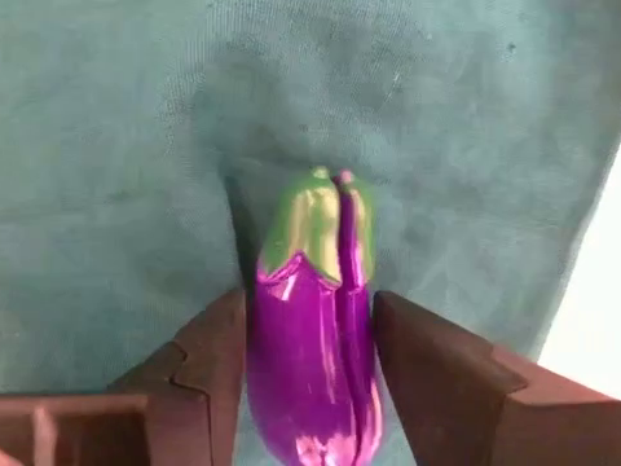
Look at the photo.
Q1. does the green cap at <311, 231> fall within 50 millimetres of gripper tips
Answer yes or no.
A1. Yes.

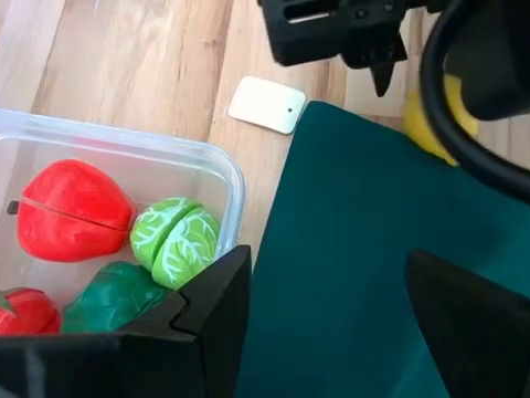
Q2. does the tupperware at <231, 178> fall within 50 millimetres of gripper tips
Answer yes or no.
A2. No.

